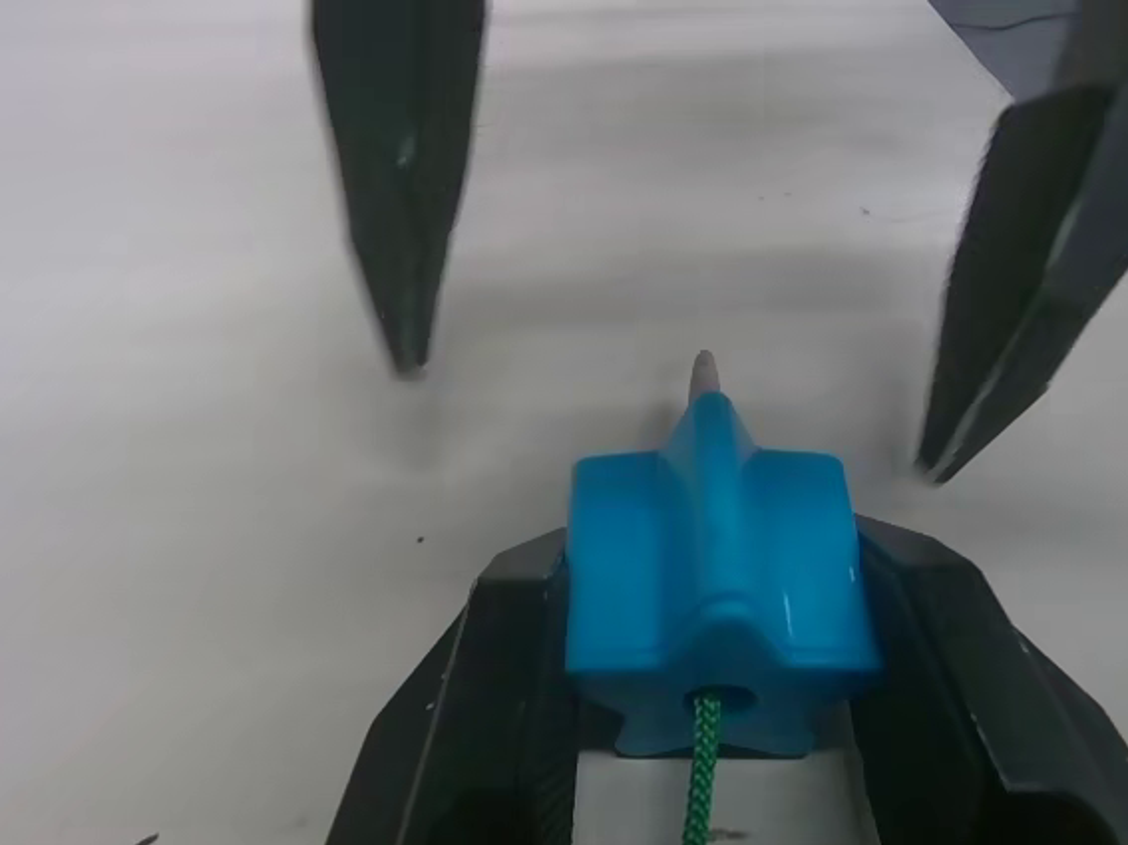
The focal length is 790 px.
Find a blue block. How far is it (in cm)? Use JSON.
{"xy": [713, 541], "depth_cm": 7.3}
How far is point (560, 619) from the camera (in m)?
0.074
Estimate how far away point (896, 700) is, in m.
0.071
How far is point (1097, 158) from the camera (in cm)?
7.6
